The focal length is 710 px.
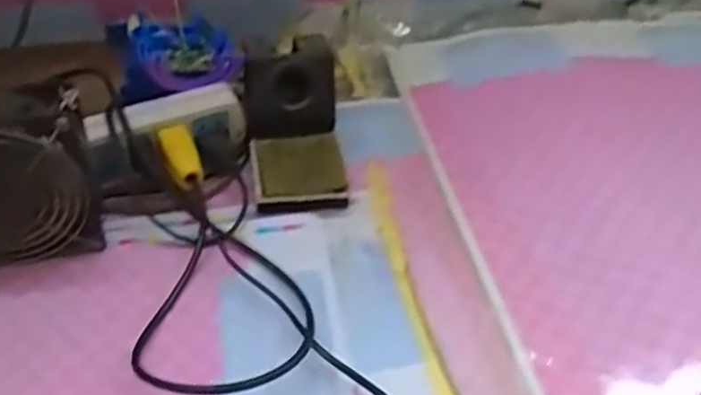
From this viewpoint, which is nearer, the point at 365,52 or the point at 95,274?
the point at 95,274

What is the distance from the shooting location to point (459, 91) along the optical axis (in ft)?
2.170

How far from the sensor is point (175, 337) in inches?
17.38

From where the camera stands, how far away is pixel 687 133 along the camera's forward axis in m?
0.599

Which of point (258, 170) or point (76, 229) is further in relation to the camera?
point (258, 170)

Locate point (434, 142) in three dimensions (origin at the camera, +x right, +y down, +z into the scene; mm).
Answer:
(68, -45, 602)

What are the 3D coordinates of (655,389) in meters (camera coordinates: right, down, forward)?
(0.173, 0.110, 0.428)

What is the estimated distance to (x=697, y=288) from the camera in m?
0.475

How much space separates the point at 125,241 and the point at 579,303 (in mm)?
314

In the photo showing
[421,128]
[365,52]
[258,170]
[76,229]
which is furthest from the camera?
[365,52]

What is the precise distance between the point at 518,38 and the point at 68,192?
460mm

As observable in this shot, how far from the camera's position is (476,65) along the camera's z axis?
2.264ft

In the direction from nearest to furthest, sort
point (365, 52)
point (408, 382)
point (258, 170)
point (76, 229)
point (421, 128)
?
point (408, 382) → point (76, 229) → point (258, 170) → point (421, 128) → point (365, 52)

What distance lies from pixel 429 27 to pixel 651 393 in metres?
0.408

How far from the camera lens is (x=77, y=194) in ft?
1.478

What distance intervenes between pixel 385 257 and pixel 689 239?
202mm

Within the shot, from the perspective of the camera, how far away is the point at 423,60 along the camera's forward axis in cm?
69.2

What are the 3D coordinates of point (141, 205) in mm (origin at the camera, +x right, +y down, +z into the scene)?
(-157, 6, 516)

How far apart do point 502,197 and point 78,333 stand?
1.053ft

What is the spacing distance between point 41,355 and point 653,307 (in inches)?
15.11

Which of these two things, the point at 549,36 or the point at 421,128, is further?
the point at 549,36

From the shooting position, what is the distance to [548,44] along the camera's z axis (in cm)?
70.9

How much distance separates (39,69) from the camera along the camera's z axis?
1.931 feet
